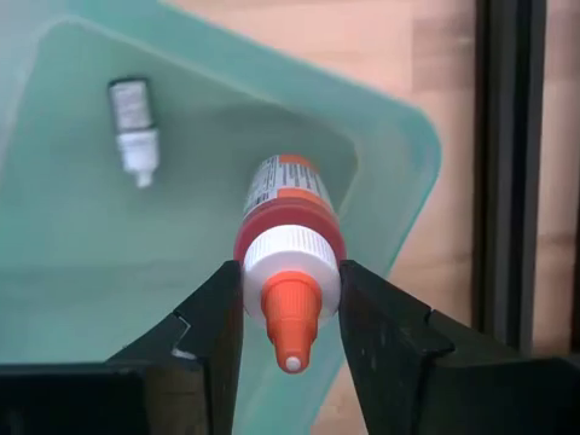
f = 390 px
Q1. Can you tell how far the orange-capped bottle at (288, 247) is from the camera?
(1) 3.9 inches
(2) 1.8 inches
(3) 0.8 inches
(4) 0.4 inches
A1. (1) 3.9 inches

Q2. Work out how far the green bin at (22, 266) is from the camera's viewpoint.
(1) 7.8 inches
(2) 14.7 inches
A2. (1) 7.8 inches

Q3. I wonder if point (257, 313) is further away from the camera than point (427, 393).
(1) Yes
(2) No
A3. (1) Yes

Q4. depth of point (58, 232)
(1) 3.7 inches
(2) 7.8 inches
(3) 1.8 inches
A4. (2) 7.8 inches

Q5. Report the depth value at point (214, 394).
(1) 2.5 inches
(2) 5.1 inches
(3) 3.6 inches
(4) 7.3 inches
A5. (1) 2.5 inches

